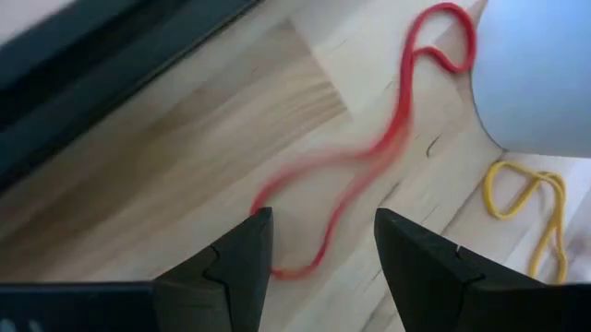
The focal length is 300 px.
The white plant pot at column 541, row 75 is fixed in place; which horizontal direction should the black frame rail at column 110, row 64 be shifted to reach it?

Right

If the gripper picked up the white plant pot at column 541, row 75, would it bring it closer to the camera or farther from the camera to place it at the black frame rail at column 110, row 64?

Closer

